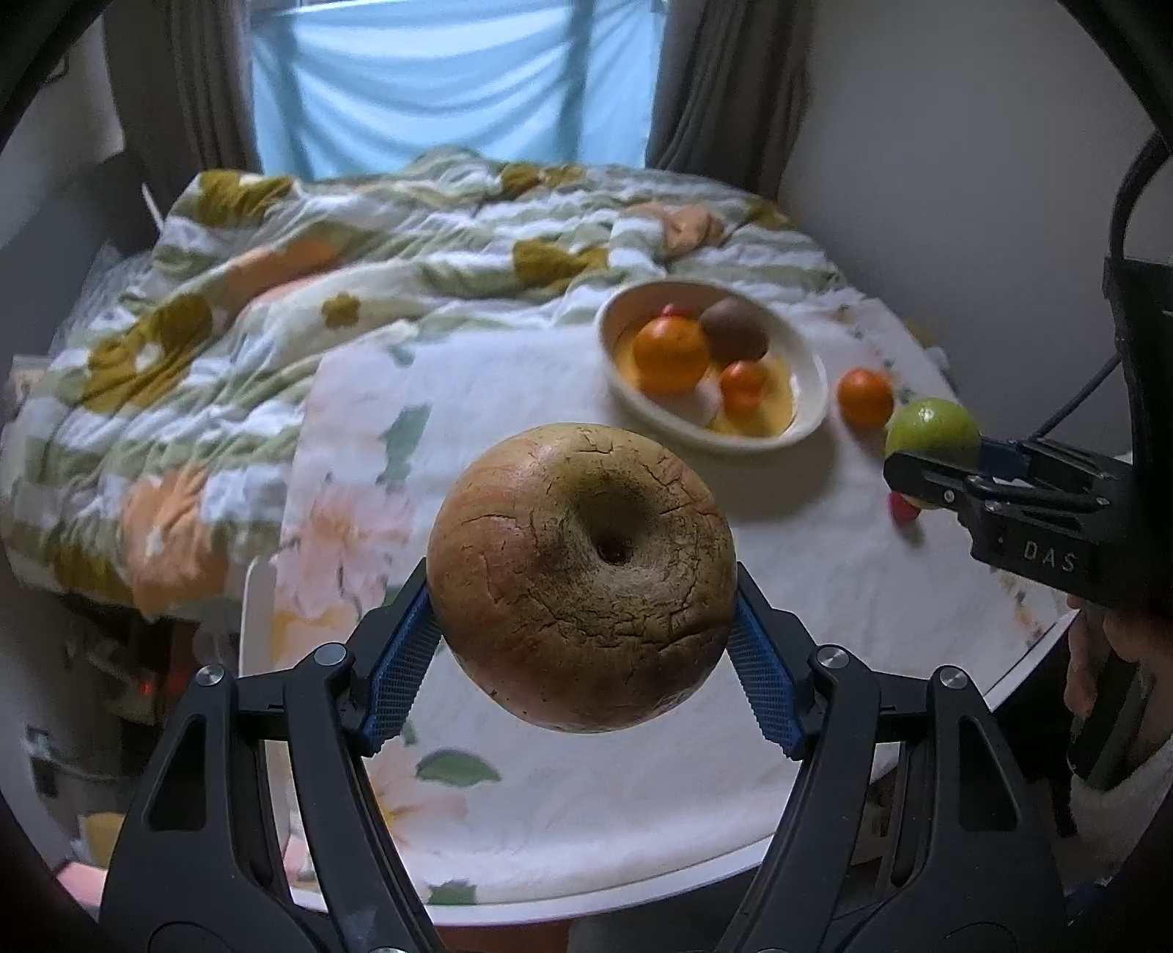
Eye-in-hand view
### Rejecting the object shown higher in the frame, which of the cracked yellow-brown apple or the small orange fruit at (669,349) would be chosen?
the cracked yellow-brown apple

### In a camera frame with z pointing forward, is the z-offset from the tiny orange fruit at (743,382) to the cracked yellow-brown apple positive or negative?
negative

